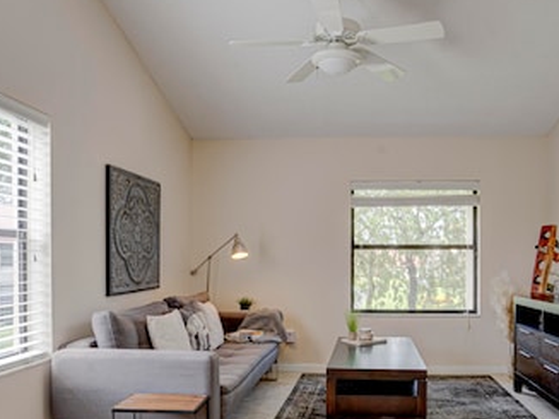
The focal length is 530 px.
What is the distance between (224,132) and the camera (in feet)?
18.4

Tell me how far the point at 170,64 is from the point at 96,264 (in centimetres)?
182

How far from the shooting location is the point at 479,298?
527 centimetres

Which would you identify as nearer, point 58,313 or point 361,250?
point 58,313

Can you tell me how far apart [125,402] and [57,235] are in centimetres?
111

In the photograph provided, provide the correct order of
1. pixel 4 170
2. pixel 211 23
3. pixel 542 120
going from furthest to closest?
pixel 542 120 → pixel 211 23 → pixel 4 170

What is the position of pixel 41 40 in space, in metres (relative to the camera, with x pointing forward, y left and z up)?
(3.23, 1.35, 0.96)

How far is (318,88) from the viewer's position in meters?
4.75

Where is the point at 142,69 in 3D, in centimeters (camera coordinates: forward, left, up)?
(460, 112, 115)

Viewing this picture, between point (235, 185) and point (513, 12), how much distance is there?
311 cm

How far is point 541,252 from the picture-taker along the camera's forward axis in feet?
14.8

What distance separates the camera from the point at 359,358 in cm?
354

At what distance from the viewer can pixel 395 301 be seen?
5472 millimetres

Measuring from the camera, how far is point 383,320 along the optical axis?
17.7 ft

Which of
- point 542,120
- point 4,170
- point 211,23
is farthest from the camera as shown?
point 542,120

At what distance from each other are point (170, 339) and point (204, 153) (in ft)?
8.51

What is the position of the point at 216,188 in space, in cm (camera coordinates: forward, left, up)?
(573, 66, 20)

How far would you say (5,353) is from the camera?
2855 mm

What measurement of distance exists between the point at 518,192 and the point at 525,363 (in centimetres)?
190

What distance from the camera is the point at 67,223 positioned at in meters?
3.39

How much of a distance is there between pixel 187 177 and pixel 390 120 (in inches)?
85.2

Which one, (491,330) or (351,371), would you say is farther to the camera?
(491,330)

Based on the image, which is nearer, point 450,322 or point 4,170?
point 4,170
